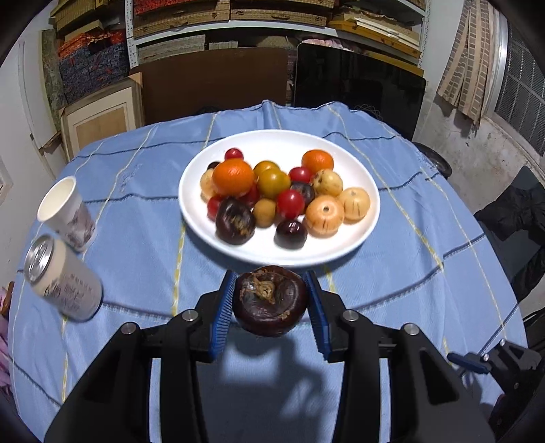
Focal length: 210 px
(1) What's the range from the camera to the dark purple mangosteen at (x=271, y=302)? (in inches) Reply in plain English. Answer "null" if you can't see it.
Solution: 4.0 inches or so.
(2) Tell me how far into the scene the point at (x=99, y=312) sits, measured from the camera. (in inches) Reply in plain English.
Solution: I'd say 6.2 inches.
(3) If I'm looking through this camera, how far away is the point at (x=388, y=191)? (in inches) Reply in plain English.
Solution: The point at (x=388, y=191) sits about 12.1 inches away.
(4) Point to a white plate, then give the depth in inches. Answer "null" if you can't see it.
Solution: (x=347, y=166), 11.8 inches
